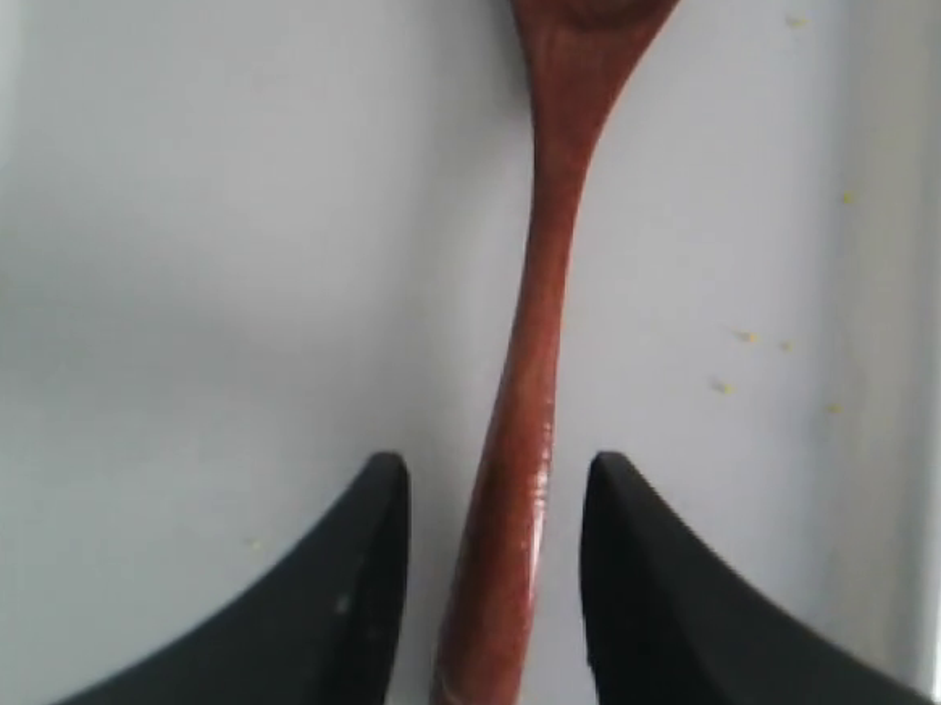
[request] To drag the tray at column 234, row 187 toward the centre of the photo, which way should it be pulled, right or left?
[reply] right
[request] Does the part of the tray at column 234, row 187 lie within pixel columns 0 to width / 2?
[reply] yes
